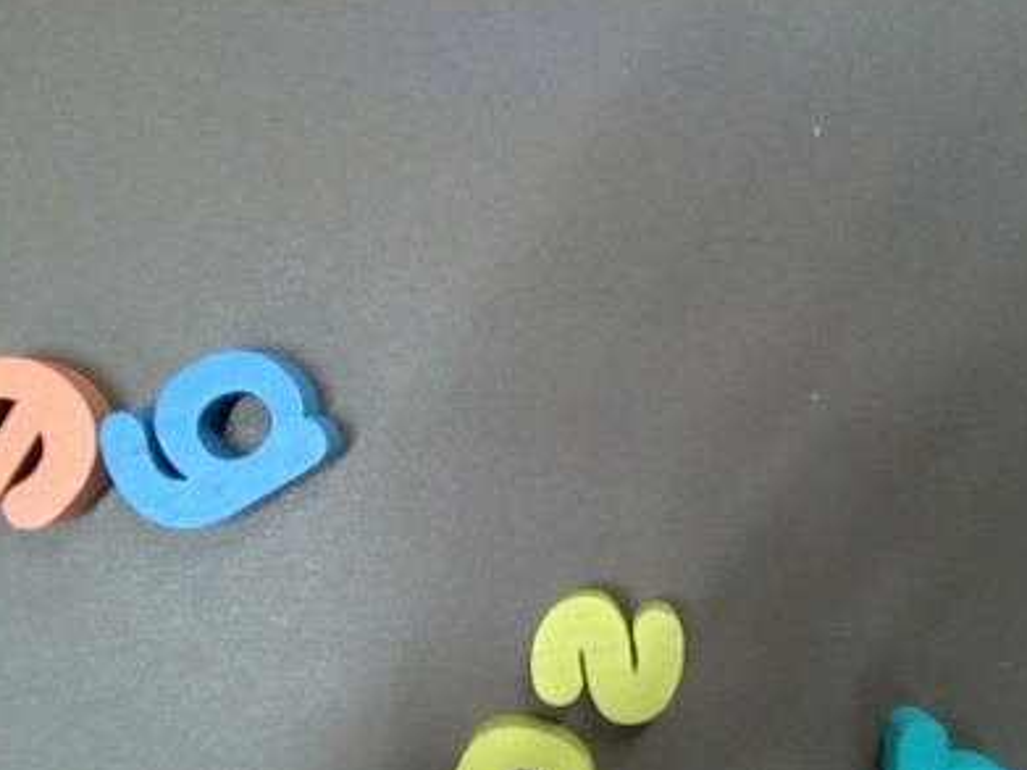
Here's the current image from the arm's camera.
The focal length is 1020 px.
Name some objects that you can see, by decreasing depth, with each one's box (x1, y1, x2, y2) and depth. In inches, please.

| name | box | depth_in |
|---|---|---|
| yellow foam letter | [531, 589, 686, 725] | 6.6 |
| blue foam letter | [100, 350, 344, 531] | 6.4 |

